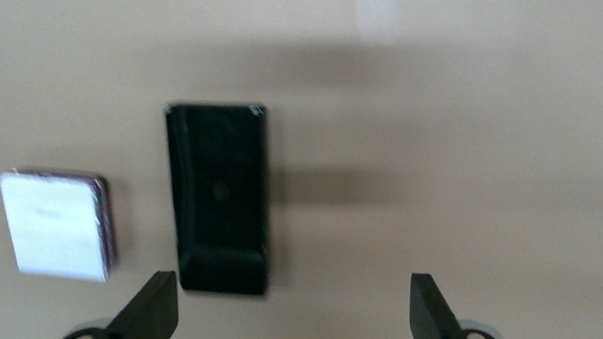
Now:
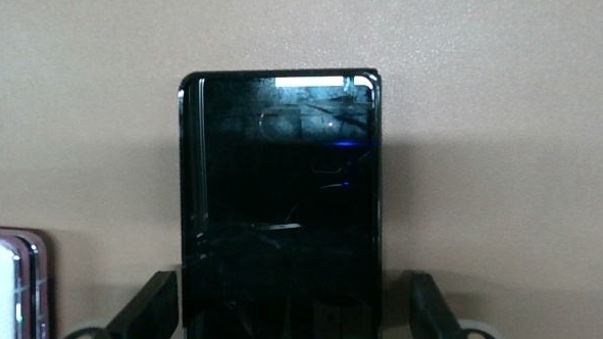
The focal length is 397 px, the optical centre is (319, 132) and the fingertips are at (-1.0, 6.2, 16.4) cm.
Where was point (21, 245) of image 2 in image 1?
[92, 181]
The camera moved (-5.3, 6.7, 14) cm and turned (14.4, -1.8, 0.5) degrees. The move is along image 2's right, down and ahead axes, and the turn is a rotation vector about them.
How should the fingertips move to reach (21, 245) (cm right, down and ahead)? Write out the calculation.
Match in image 1: (92, 181)
Lens distortion: small
Without the rotation = (92, 181) rotated by (-14.4, 1.8, -0.5) degrees = (95, 288)
Disparity in x = 95 − 21 = 74 px
Pixels from centre = 95 − 319 = -224 px
Depth = (focal length × move right − pixels from centre × move ahead) ÷ disparity = (397 × (-5.3) − (-224) × 14) ÷ 74 = (-2104.1 − (-3136)) ÷ 74 = 1031.9 ÷ 74 = 13.9 cm
Right of the camera = (x − centre x) × depth ÷ focal length = (21 − 319) × 13.9 ÷ 397 = -10.4 cm
Down from the camera = (y − centre y) × depth ÷ focal length = (245 − 132) × 13.9 ÷ 397 = 4.0 cm
From the fingertips = (right, down, depth) − fingertips = (-10.4, 4.0, 13.9) − (-1.0, 6.2, 16.4) = (-9.4, -2.2, -2.5) cm
Between the fingers? no
